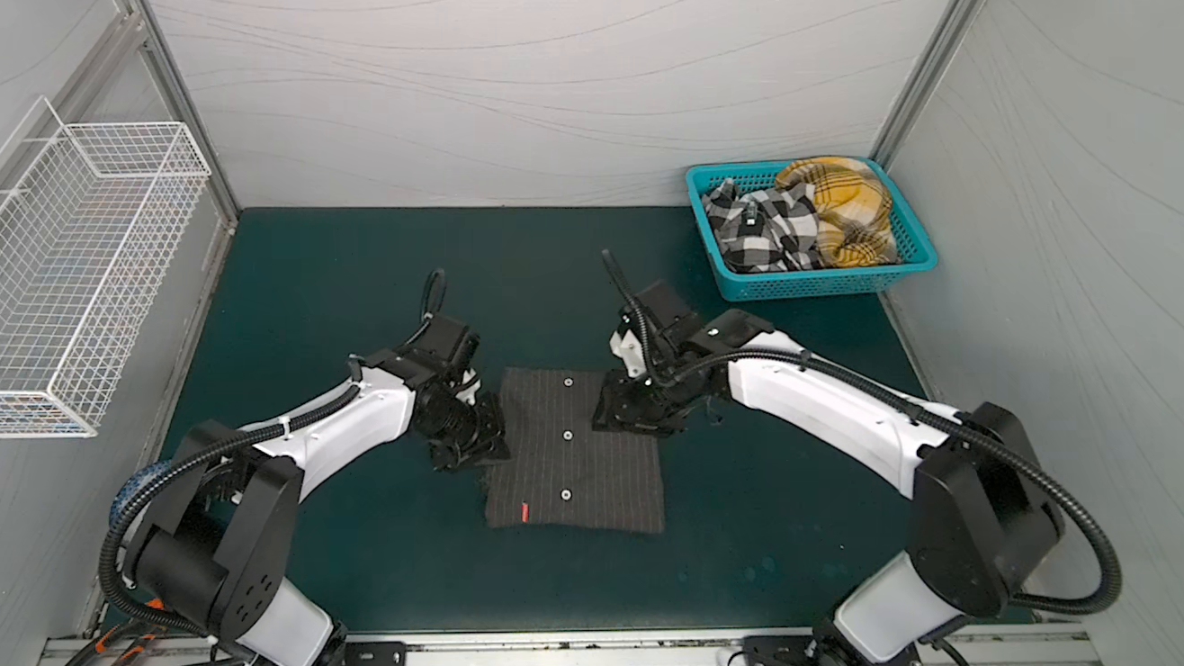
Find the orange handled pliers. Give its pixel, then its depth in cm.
(122, 661), 74.4 cm
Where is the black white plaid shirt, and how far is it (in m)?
(771, 229), 1.086 m
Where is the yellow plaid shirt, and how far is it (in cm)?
(853, 202), 108.1 cm
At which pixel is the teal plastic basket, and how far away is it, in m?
(916, 254), 1.068 m
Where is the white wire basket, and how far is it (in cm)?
(27, 312), 69.7 cm
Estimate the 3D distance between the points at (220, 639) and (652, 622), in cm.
53.6
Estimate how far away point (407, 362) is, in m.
0.681
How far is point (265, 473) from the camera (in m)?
0.460
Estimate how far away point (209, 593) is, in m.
0.438
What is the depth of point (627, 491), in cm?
86.7
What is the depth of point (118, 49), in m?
0.890
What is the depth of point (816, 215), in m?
1.105
